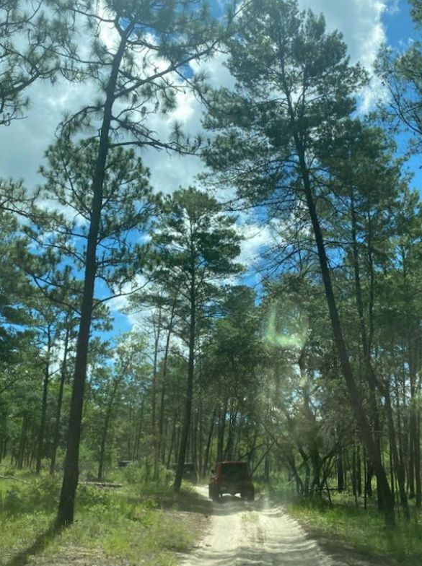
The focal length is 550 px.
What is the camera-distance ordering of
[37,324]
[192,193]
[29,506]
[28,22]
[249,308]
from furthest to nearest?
[37,324]
[249,308]
[192,193]
[29,506]
[28,22]

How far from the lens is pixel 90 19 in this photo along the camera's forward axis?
486 inches

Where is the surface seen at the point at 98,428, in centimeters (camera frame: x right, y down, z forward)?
(-1189, 1536, 5737)

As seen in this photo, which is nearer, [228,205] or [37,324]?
[228,205]

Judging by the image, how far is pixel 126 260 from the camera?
533 inches

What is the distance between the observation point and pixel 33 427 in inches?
2244

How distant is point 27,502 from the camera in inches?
573

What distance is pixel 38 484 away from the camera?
59.0 ft

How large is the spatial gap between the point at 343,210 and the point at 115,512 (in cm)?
1093

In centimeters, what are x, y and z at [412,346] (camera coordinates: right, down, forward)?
(862, 273, 2327)

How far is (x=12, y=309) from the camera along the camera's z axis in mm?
26781

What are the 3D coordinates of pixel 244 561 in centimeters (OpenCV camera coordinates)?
(60, 504, 968)

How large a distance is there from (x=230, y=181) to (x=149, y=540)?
986 centimetres

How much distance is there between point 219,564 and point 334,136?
37.6ft

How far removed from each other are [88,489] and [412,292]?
42.5 feet

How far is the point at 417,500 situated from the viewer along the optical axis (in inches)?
1034

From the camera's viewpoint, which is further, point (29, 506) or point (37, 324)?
point (37, 324)

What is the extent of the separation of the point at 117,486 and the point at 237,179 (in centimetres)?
1840

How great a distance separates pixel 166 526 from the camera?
523 inches

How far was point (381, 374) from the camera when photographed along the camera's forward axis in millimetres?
21015

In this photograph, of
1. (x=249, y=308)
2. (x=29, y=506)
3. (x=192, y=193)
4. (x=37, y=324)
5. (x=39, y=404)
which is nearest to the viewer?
(x=29, y=506)

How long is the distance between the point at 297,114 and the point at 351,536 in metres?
11.4
